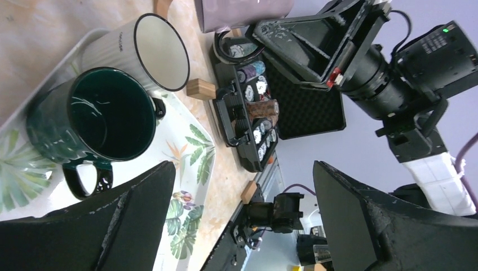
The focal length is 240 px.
fingertips to the left of the glossy dark-green ceramic mug? Answer: no
If the gripper stays perfectly still, does the leaf-print tray at (35, 194) have to move to the right to line up with it? Answer: yes
Ignoring horizontal offset, is the leaf-print tray at (35, 194) down or up from the glossy dark-green ceramic mug in the frame? Answer: down
